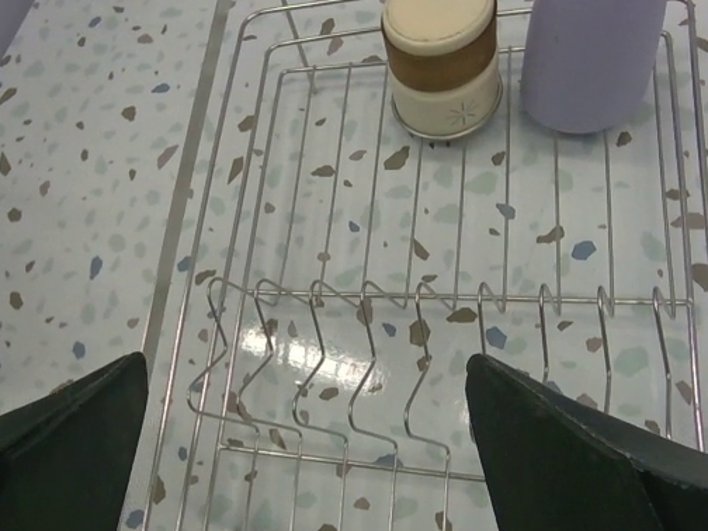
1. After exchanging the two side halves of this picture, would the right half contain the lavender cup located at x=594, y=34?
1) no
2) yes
1) no
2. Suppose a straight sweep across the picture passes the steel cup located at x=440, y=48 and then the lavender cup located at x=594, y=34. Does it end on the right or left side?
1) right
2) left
1) right
